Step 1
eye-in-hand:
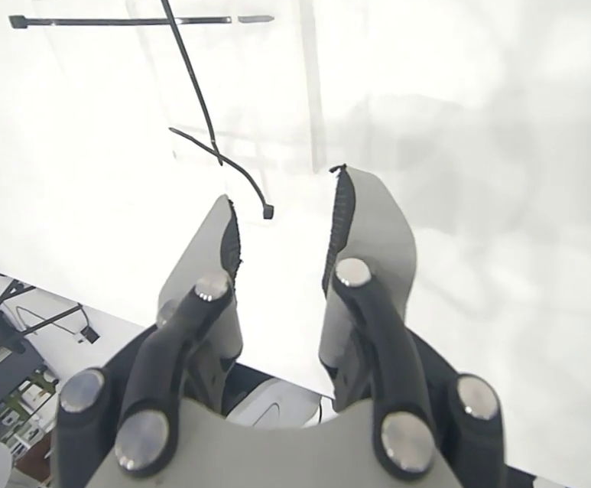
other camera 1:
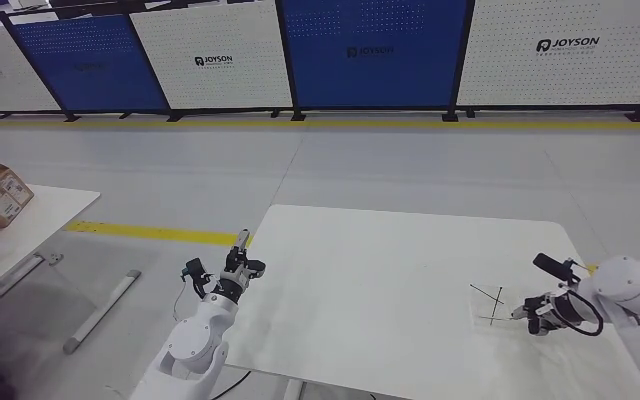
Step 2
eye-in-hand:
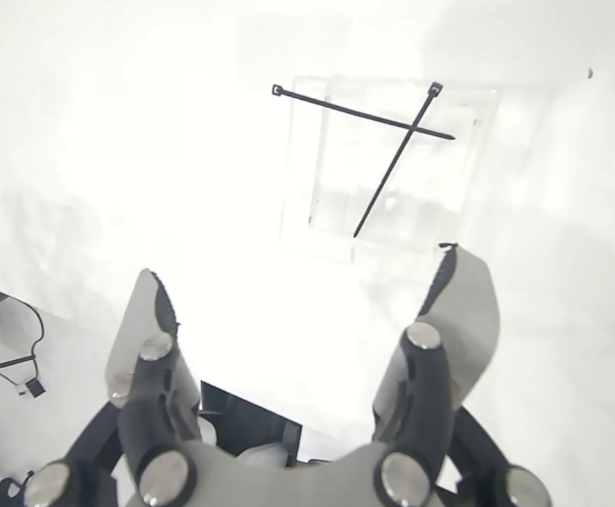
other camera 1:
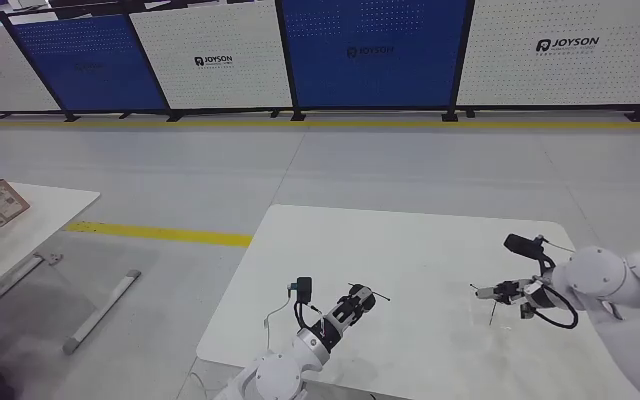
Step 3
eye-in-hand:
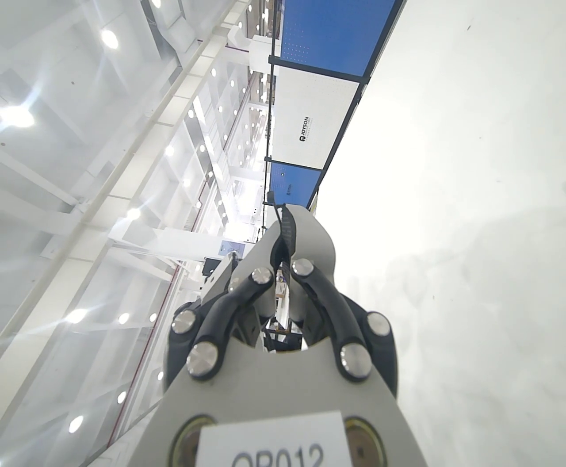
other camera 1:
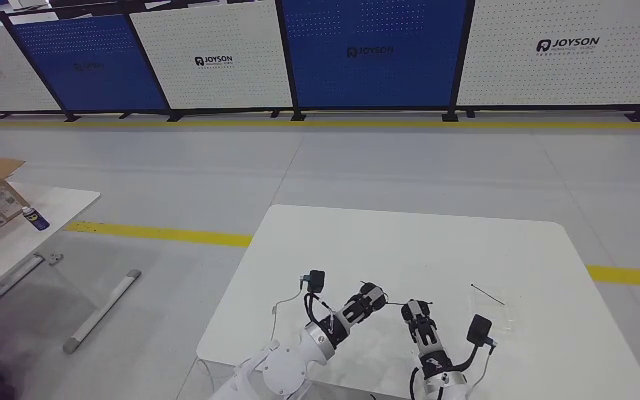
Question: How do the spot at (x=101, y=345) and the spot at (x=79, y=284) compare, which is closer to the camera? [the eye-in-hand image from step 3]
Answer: The spot at (x=79, y=284)

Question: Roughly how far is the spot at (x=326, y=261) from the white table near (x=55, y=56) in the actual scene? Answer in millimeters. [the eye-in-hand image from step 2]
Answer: 290 mm

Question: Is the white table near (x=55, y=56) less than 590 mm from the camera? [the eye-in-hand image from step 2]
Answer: Yes

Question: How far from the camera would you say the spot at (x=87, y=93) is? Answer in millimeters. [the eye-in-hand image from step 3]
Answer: 3004 mm

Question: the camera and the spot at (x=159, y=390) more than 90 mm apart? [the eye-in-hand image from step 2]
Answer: No

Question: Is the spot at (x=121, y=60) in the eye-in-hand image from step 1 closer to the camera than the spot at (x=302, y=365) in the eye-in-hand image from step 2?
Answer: Yes

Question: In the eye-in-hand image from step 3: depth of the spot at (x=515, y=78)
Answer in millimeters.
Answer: 130 mm

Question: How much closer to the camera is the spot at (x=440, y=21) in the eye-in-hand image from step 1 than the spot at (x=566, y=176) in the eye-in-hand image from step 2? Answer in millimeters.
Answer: 57 mm

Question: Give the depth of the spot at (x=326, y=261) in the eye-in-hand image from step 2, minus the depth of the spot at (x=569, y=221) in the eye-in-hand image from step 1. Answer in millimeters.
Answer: 99 mm

